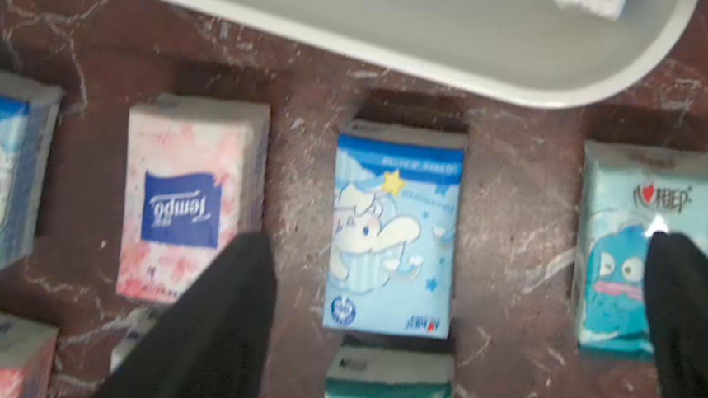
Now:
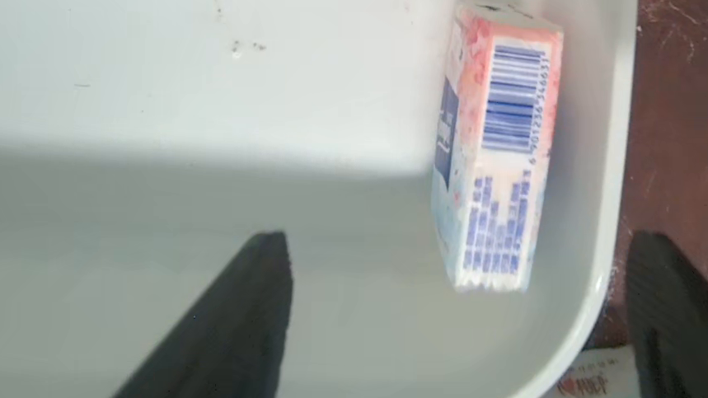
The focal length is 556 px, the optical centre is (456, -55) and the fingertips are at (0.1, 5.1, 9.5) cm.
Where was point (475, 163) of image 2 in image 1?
out of view
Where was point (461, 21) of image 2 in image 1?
out of view
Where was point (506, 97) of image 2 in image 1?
out of view
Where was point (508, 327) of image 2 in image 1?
[595, 47]
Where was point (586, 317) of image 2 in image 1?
[661, 44]
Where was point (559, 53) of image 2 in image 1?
out of view
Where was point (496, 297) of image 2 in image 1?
[590, 20]
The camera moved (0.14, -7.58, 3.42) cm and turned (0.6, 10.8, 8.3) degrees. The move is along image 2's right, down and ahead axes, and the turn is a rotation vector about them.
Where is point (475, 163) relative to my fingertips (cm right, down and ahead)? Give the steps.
In image 1: out of view, so can't triangulate
Estimated depth ≈ 16.2 cm
Right of the camera ≈ 0.6 cm
Down from the camera ≈ 5.9 cm
From the fingertips = (right, down, depth) - fingertips = (0.6, 5.9, 16.2) - (0.1, 5.1, 9.5) = (0.5, 0.8, 6.7) cm
Would the fingertips close on that exact spot? no
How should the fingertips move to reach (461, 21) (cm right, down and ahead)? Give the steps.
In image 1: out of view, so can't triangulate
Estimated depth ≈ 18.8 cm
Right of the camera ≈ 0.2 cm
Down from the camera ≈ 2.4 cm
From the fingertips = (right, down, depth) - fingertips = (0.2, 2.4, 18.8) - (0.1, 5.1, 9.5) = (0.1, -2.7, 9.3) cm
Would the fingertips close on that exact spot? no
